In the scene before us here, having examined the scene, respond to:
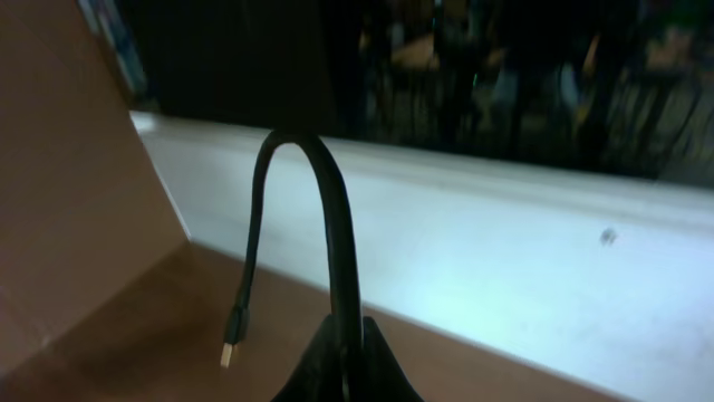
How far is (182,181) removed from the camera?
0.972 m

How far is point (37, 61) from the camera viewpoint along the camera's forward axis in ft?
2.412

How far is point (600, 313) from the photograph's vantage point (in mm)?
560

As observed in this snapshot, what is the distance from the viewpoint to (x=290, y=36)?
765mm

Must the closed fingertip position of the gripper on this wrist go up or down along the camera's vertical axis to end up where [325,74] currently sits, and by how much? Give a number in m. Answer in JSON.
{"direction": "up", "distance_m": 0.309}

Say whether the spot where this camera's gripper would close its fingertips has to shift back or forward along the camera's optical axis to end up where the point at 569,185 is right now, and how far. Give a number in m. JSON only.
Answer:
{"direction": "forward", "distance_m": 0.414}

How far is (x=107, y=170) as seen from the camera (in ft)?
2.918

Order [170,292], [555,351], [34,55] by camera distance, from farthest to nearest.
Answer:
[170,292], [34,55], [555,351]

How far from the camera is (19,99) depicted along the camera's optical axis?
0.721 metres

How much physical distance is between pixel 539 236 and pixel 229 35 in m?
0.725

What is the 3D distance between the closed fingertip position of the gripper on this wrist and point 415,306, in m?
0.719

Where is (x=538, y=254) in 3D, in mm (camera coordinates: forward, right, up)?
(561, 287, -83)

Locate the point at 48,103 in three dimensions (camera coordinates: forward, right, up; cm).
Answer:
(76.3, -65.0, 20.7)

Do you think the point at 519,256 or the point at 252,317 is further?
the point at 252,317

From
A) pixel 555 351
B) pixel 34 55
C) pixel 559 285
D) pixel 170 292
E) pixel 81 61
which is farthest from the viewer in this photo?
pixel 170 292

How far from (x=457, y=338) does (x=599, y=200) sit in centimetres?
41.1

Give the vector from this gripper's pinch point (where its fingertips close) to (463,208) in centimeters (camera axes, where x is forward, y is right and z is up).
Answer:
(49.0, 17.7, 2.2)

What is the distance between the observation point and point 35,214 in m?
0.781

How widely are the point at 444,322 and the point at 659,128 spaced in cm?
79.0

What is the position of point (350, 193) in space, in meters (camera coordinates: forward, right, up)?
(0.693, -0.006, 0.013)

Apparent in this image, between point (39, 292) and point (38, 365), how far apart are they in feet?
0.529

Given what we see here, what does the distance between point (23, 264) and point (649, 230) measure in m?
1.151

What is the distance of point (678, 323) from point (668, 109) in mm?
681

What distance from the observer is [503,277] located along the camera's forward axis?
2.029ft

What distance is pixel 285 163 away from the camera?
0.737 meters

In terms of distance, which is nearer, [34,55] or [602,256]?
[602,256]

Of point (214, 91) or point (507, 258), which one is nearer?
point (507, 258)
